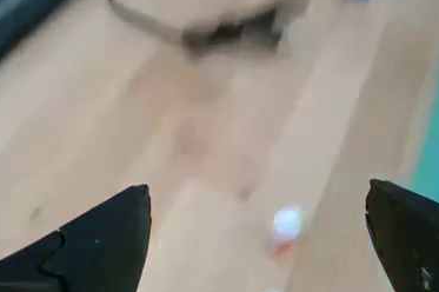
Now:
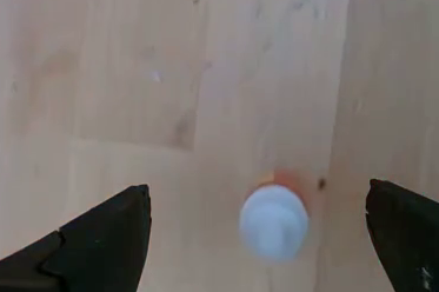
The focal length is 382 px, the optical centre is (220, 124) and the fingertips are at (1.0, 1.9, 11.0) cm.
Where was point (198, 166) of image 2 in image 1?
[247, 211]
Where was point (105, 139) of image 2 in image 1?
[205, 185]
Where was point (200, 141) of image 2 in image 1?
[252, 200]
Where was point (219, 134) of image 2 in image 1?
[262, 200]
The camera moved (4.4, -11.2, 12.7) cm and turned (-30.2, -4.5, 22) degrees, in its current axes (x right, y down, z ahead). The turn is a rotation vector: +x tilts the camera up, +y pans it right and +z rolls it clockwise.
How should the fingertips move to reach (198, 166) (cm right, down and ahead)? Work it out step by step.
Match in image 1: (247, 211)
Lens distortion: small
Without the rotation = (247, 211) rotated by (30.2, 4.5, -22) degrees = (270, -14)
Shift in y = -14 - 166 = -180 px
Pixels from centre = -14 - 124 = -138 px
Depth = (focal length × move down - pixels from centre × move ahead) / shift = (382 × (-11.2) - (-138) × 12.7) / (-180) = (-4278.4 - (-1752.6)) / (-180) = -2525.8 / (-180) = 14.0 cm
Right of the camera = (x - centre x) × depth / focal length = (198 - 220) × 14.0 / 382 = -0.8 cm
Down from the camera = (y - centre y) × depth / focal length = (166 - 124) × 14.0 / 382 = 1.5 cm
From the fingertips = (right, down, depth) - fingertips = (-0.8, 1.5, 14.0) - (1.0, 1.9, 11.0) = (-1.8, -0.4, 3.0) cm
Between the fingers? no
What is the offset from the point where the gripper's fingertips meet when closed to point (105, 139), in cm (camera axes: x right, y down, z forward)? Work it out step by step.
Match in image 1: (205, 185)
Lens distortion: small
Without the rotation = (205, 185) rotated by (30.2, 4.5, -22) degrees = (220, -23)
Shift in y = -23 - 139 = -162 px
Pixels from centre = -23 - 124 = -147 px
Depth = (focal length × move down - pixels from centre × move ahead) / shift = (382 × (-11.2) - (-147) × 12.7) / (-162) = (-4278.4 - (-1866.9)) / (-162) = -2411.5 / (-162) = 14.9 cm
Right of the camera = (x - centre x) × depth / focal length = (105 - 220) × 14.9 / 382 = -4.5 cm
Down from the camera = (y - centre y) × depth / focal length = (139 - 124) × 14.9 / 382 = 0.6 cm
From the fingertips = (right, down, depth) - fingertips = (-4.5, 0.6, 14.9) - (1.0, 1.9, 11.0) = (-5.5, -1.3, 3.9) cm
Between the fingers? no
